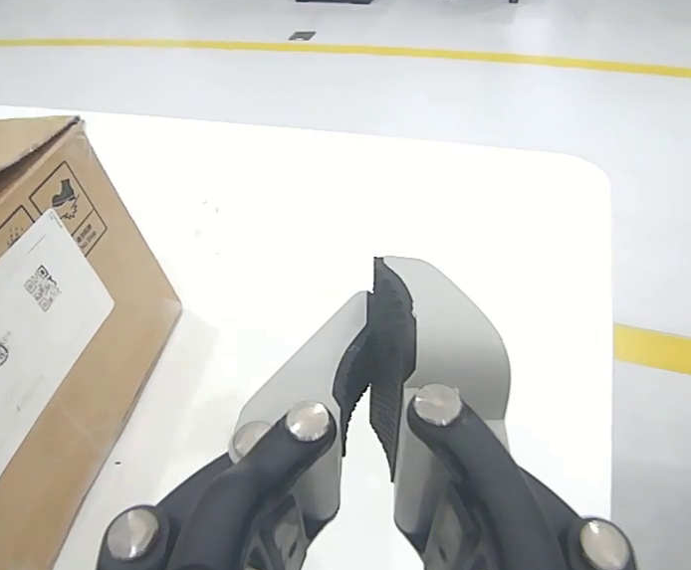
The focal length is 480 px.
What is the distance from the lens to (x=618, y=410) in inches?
34.98

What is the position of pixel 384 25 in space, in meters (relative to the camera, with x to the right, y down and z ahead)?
(0.183, -1.306, 2.389)

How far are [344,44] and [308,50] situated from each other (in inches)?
6.79

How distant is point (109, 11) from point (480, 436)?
3.711 meters

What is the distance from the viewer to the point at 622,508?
2.528ft

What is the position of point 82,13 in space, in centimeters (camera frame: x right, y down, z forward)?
(-167.1, -171.4, 306.9)

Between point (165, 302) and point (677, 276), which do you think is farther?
point (677, 276)

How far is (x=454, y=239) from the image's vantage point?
40.5 cm

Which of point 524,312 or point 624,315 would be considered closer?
point 524,312

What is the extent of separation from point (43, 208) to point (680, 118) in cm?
195.2

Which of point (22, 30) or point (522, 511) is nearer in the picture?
point (522, 511)

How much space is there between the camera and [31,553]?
0.832 feet

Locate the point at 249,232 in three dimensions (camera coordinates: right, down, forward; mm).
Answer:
(-91, -48, 449)

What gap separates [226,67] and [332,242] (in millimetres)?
2139

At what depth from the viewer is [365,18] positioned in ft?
8.093

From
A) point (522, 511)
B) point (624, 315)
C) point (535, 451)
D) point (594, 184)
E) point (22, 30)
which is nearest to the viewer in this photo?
point (522, 511)

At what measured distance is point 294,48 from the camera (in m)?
2.307

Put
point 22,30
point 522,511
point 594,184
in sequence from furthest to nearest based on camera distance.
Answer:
point 22,30, point 594,184, point 522,511

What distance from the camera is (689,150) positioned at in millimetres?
1446

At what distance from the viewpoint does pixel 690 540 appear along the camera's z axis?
71.8cm

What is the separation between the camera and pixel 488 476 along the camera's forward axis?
77 mm

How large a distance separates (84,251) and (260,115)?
5.729 ft

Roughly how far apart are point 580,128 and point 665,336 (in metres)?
0.907
